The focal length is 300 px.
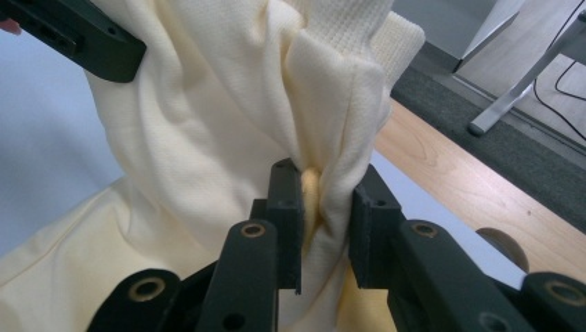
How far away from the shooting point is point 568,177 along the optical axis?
113.9cm

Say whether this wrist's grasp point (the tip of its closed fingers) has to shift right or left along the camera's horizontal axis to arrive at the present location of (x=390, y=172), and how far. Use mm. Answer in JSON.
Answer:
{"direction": "right", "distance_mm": 81}

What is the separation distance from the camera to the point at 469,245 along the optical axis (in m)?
0.24

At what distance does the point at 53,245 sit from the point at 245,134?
0.549 feet

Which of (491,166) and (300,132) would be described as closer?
(300,132)

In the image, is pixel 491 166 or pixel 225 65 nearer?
pixel 225 65

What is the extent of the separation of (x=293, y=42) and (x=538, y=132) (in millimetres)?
1580

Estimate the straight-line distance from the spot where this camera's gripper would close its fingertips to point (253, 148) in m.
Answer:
0.03

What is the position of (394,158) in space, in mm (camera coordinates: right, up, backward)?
(106, 7, -311)

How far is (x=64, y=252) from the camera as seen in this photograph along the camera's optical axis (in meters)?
0.19

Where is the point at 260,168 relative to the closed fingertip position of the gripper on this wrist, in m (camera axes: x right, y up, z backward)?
(-0.021, 0.006, -0.007)

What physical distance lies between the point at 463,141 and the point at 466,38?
512mm

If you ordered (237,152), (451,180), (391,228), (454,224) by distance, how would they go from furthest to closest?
(451,180) > (454,224) > (237,152) > (391,228)

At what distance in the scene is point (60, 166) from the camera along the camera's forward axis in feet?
0.80

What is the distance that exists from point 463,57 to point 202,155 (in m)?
1.60

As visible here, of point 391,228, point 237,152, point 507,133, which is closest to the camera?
point 391,228

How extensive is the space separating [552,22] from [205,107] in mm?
2543

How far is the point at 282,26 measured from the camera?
0.09 meters

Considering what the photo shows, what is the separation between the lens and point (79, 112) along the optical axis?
0.28 meters

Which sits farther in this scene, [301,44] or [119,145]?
[119,145]

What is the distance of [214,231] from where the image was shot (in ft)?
0.40

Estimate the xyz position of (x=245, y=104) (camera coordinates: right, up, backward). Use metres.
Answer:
(-0.016, 0.021, -0.102)

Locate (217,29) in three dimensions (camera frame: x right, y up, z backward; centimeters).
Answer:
(-2.3, 4.2, -9.3)

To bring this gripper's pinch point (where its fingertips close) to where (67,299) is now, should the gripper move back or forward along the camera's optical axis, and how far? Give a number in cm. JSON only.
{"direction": "forward", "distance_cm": 6.4}

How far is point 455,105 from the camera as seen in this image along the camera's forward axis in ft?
4.25

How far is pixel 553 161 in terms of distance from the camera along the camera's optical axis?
1180 millimetres

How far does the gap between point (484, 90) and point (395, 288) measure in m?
1.61
